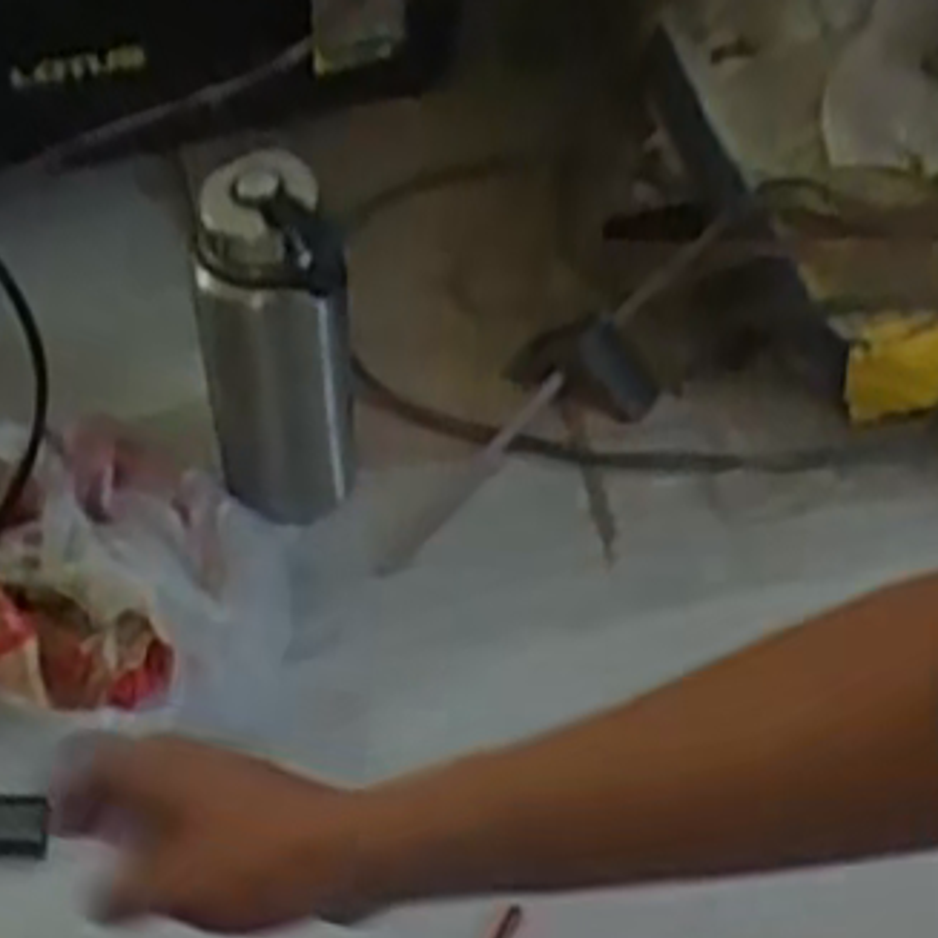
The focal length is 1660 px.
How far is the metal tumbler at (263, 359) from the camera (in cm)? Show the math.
Edge pixels: (263, 148), (279, 524)
Physical size ≈ 22.1 cm
Size in the image = √((279 - 263)² + (524 - 148)²) = 376 px
Depth = focal length · physical size / size in the image = 1660 · 22.1 / 376 = 97.6 cm
